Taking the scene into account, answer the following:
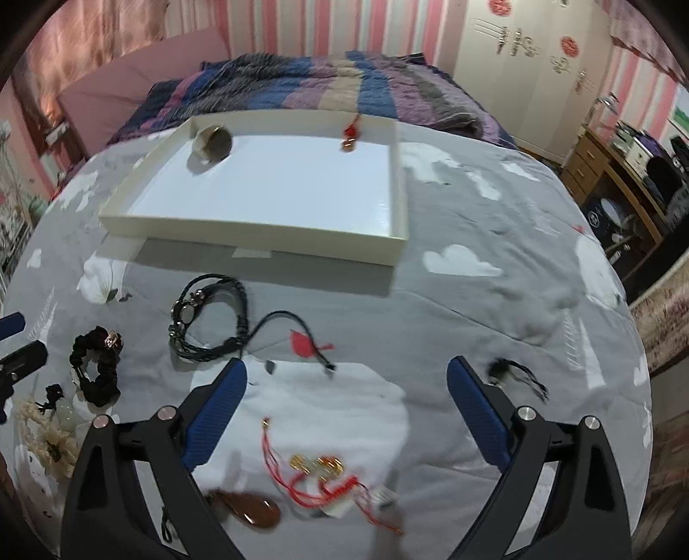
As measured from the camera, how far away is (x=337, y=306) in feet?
0.641

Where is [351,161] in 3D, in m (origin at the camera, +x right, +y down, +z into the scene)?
(0.008, -0.146, 0.297)

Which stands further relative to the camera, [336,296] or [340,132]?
[340,132]

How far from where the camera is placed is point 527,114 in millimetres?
1653

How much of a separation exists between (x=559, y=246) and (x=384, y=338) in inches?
10.45

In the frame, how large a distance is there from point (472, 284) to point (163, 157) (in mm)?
420

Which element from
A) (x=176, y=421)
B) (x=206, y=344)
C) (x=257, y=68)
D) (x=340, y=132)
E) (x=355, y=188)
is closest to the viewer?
(x=176, y=421)

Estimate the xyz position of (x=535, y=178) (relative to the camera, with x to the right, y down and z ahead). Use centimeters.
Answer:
(32.0, -17.5, 33.6)

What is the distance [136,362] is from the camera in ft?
0.505

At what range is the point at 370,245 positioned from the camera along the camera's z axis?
19.8cm

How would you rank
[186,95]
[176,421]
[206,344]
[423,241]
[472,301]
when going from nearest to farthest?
[176,421] → [206,344] → [472,301] → [423,241] → [186,95]

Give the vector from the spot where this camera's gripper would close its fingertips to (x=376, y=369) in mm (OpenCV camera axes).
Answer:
(20, 22, 42)

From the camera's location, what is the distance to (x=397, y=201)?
0.235 metres

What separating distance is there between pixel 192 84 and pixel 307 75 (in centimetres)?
70.6

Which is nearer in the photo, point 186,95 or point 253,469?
point 253,469

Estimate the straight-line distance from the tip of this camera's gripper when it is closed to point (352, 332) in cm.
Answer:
5.6

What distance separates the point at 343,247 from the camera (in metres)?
0.203

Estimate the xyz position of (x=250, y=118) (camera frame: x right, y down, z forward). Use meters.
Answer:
(-0.140, -0.243, 0.318)

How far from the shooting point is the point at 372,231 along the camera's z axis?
0.237 meters

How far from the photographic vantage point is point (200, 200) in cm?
25.0

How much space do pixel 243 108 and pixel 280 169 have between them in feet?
3.091

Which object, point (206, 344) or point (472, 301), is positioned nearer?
point (206, 344)

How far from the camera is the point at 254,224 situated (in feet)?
0.625

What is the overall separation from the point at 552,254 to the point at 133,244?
1.540 ft

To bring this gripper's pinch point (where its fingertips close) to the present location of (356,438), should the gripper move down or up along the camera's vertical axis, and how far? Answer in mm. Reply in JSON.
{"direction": "down", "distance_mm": 61}

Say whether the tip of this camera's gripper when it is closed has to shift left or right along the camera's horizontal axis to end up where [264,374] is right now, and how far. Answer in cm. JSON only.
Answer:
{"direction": "left", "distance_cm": 5.5}

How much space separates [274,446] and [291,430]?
0.015 metres
